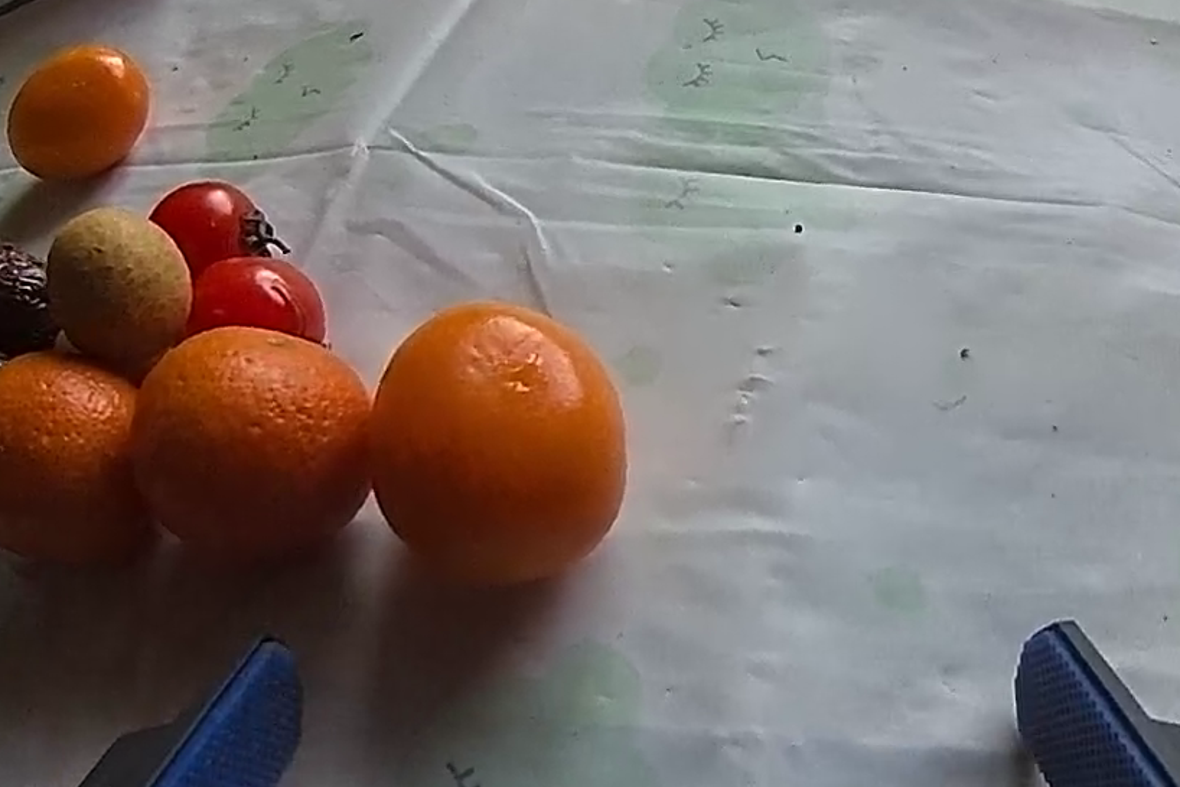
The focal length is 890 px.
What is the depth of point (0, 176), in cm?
22.5
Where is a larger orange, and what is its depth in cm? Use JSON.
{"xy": [501, 423], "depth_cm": 11.5}
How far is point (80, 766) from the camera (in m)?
0.115
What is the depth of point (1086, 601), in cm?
12.2
